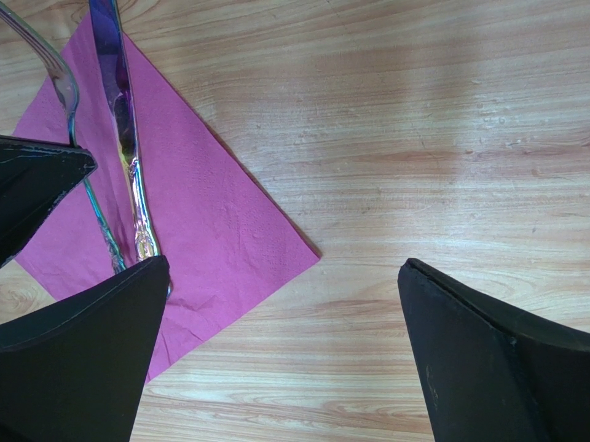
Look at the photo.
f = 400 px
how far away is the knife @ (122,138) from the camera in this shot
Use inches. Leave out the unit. 9.8
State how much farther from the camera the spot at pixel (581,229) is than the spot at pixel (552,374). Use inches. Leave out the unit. 5.7
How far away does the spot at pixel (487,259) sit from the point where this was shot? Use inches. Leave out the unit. 8.9
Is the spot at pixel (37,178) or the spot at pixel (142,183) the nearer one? spot at pixel (37,178)
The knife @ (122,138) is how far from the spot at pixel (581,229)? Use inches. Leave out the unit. 10.6
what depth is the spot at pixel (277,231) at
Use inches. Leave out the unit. 9.8
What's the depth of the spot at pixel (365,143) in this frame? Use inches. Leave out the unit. 8.6
